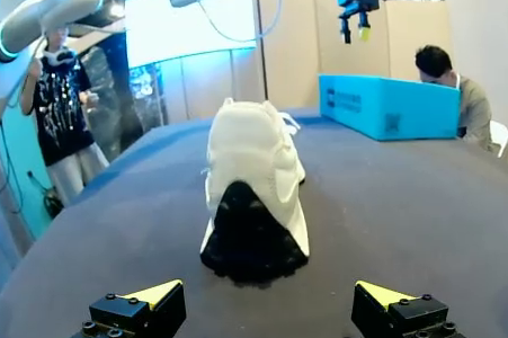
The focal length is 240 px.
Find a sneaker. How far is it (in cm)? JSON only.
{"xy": [254, 194], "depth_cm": 14.6}
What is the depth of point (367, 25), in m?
0.43
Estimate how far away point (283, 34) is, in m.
1.68
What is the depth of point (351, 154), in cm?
40.5
